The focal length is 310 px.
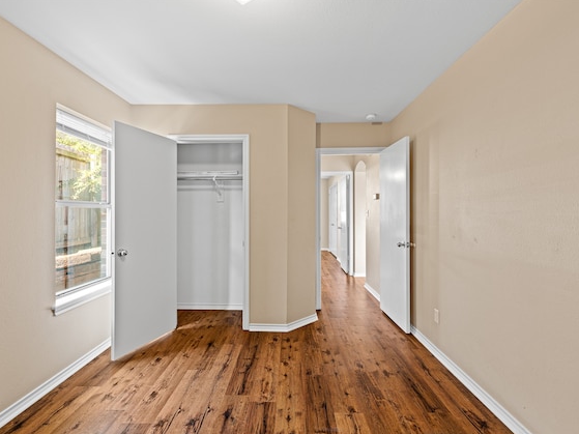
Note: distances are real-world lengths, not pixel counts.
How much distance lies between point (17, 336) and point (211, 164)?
261 cm

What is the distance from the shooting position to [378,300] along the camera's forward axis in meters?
4.37

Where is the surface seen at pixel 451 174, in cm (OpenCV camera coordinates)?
(131, -34, 252)

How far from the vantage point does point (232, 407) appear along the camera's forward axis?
1.99 meters

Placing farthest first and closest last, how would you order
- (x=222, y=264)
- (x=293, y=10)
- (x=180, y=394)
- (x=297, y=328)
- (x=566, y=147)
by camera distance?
(x=222, y=264) > (x=297, y=328) > (x=180, y=394) > (x=293, y=10) > (x=566, y=147)

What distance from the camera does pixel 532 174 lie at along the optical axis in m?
1.68

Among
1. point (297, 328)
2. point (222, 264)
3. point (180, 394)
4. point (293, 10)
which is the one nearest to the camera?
point (293, 10)

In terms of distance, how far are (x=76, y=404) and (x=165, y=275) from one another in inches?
51.3

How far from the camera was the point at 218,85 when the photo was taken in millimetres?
2815

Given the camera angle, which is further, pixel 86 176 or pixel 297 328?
pixel 297 328

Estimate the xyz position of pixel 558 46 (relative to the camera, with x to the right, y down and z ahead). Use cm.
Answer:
(131, -83, 153)

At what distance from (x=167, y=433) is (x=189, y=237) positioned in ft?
8.29

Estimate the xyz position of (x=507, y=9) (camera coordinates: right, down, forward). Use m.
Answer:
(1.26, -1.20, 1.81)

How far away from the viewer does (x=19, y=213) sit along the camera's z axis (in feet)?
6.38

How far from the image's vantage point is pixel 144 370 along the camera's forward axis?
96.7 inches

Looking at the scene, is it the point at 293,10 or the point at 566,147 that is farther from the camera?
the point at 293,10

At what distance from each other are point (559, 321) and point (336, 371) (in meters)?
1.51

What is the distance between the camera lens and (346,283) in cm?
551

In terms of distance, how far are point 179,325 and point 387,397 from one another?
2.32 m

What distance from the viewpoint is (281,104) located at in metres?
3.29

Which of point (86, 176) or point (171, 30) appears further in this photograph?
point (86, 176)

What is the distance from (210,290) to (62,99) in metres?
2.62

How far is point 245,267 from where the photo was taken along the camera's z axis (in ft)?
10.8
